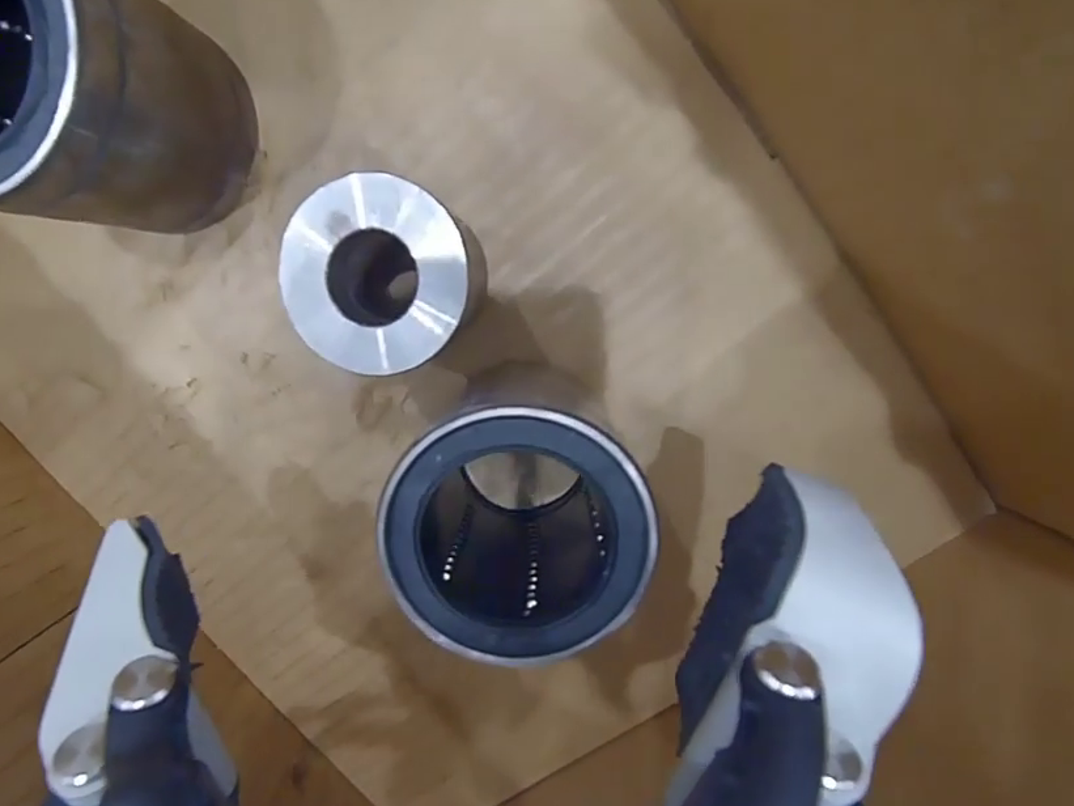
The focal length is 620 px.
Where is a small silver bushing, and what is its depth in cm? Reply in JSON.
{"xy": [380, 278], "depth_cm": 14.3}
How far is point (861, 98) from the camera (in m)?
0.103
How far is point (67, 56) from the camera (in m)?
0.094
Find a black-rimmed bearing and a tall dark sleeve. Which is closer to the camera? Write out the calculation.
Black-rimmed bearing: at (519, 535), depth ≈ 16.1 cm
Tall dark sleeve: at (54, 98), depth ≈ 9.6 cm
Compare the depths: 9.6 < 16.1
Closer: tall dark sleeve
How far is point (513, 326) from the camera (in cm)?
16.6
